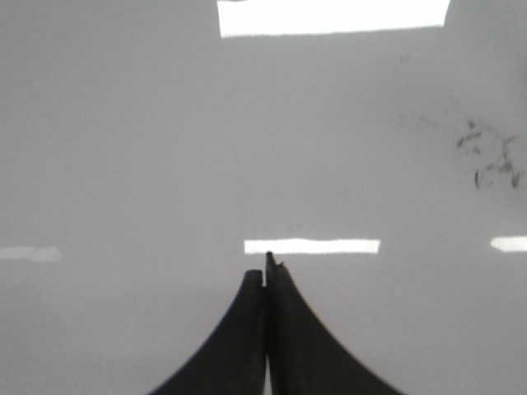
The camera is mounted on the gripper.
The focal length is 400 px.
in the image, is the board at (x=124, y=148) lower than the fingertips No.
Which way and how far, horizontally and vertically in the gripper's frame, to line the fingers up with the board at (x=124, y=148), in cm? 12.7 cm left, then 2.3 cm down.
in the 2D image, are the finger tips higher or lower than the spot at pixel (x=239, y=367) Higher.
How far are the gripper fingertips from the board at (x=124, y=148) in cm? 28.5 cm.
